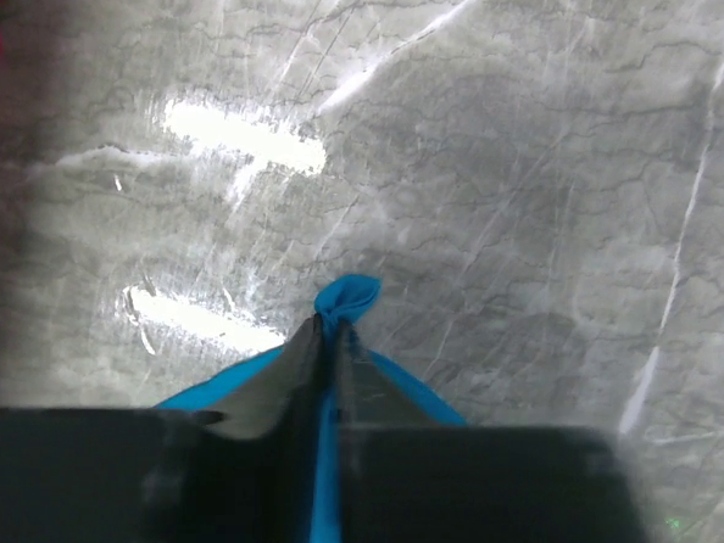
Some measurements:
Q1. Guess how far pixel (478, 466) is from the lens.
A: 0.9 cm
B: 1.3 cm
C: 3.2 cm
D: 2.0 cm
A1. C

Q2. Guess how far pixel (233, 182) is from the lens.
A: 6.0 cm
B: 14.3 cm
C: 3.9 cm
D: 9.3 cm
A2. B

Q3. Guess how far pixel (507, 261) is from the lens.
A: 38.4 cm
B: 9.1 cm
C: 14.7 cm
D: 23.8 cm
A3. C

